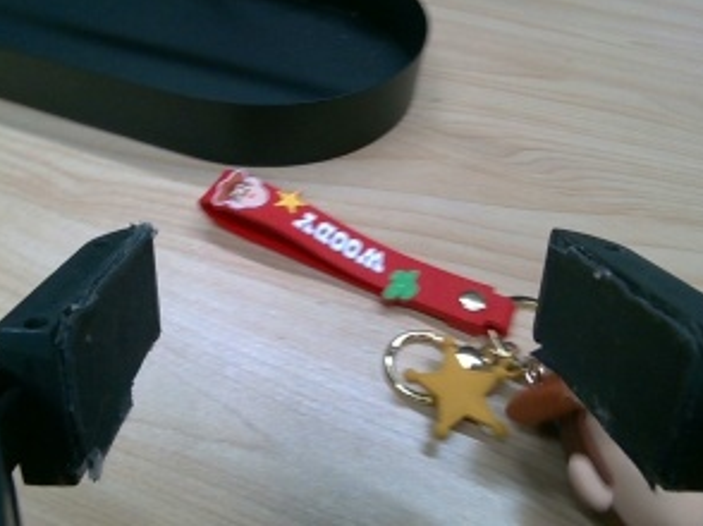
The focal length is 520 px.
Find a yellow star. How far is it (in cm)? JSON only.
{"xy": [460, 388], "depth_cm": 14.3}
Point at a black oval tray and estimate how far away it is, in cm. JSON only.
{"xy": [235, 56], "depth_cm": 26.2}
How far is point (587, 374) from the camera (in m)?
0.083
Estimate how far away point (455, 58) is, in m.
0.277
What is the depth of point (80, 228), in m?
0.183
